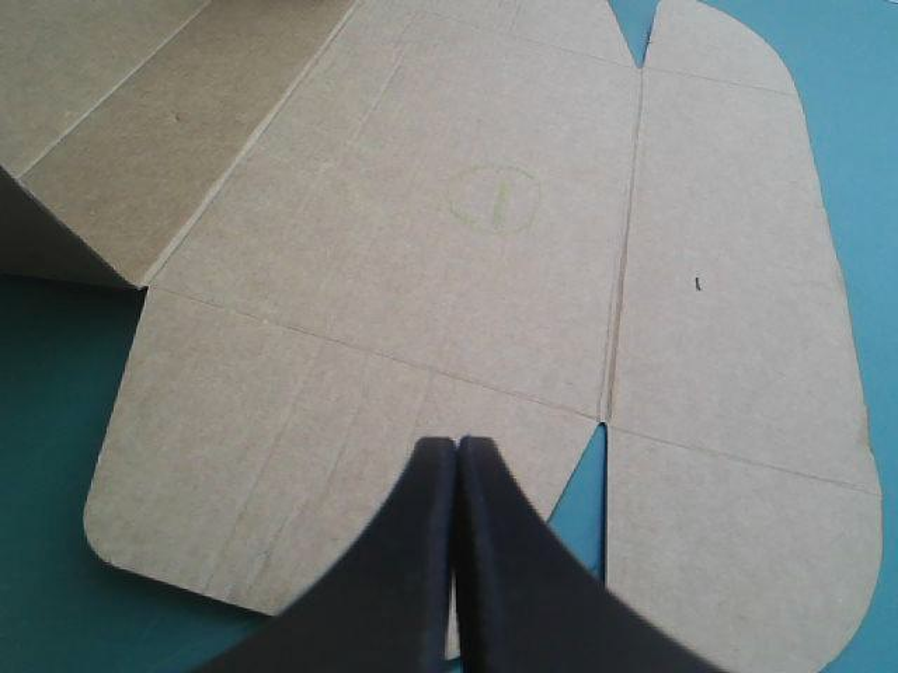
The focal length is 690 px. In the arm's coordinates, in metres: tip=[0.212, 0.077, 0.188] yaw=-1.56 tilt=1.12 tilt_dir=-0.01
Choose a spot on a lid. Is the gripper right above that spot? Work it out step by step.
Lid: pixel (421, 240)
Where the gripper would land: (427, 670)
Offset right in the image ≈ -0.009 m
Offset up in the image ≈ 0.175 m
Image right, in the arm's axes = (cos(yaw), sin(yaw)) = (cos(-1.56), sin(-1.56)) = (0.011, -1.000)
Image up, in the arm's axes = (-sin(yaw), cos(yaw)) = (1.000, 0.011)
Move = offset right × image right + offset up × image up = -0.009 × (0.011, -1.000) + 0.175 × (1.000, 0.011) = (0.175, 0.011) m
Target = tip + move = (0.212, 0.077) + (0.175, 0.011) = (0.387, 0.088) m
Length of the move = √(0.175² + 0.011²) = 0.175 m
Lined up (within 0.02 m)? 0.175 ≥ 0.02, so no
